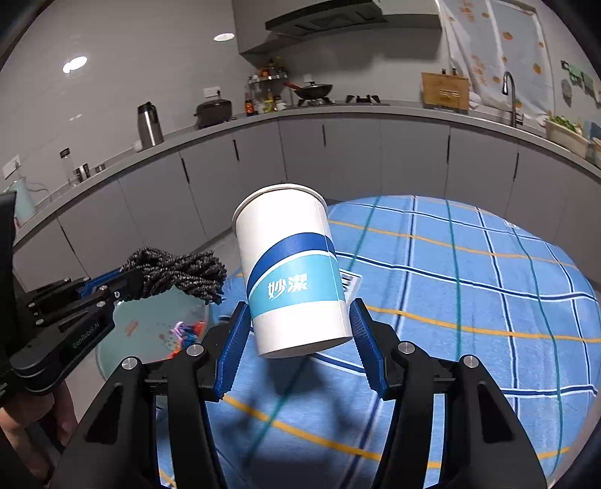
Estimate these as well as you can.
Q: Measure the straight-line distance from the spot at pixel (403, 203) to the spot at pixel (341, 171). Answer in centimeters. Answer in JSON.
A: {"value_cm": 119.3}
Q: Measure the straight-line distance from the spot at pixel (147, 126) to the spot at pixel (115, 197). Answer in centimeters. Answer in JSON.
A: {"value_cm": 41.1}
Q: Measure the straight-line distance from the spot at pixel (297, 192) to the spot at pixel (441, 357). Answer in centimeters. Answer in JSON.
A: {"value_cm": 21.3}
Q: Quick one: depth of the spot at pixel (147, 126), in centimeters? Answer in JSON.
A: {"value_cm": 91.9}
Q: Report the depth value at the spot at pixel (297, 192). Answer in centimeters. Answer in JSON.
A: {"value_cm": 12.7}
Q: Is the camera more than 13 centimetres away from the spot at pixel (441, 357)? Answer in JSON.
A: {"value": true}
